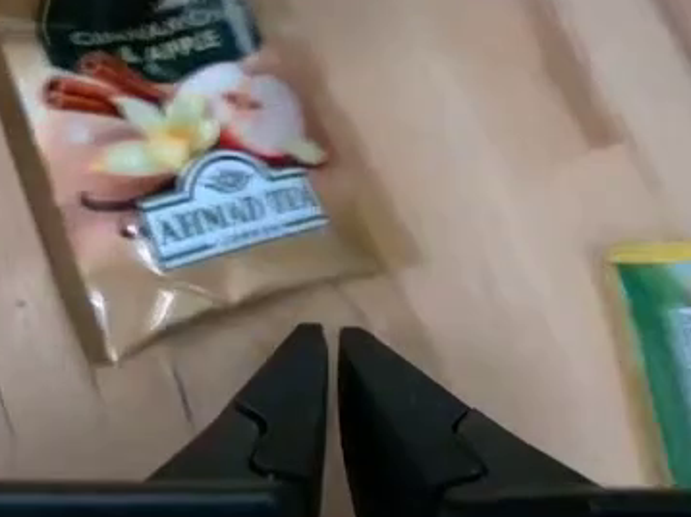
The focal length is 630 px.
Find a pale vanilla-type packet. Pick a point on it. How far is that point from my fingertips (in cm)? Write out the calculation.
Where the fingertips would meet: at (344, 359), depth ≈ 11.0 cm
Pale vanilla-type packet: at (168, 141), depth ≈ 11.2 cm
Forward = object depth - fingertip depth = 11.2 - 11.0 = 0.2 cm
Right of the fingertips ≈ -3.1 cm
Down from the fingertips ≈ -3.9 cm
Straight-line distance = √(forward² + right² + down²) = √(0.2² + (-3.1)² + (-3.9)²) = 5.0 cm
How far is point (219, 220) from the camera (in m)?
0.11
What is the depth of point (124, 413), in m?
0.10
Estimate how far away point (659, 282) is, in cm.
14.8
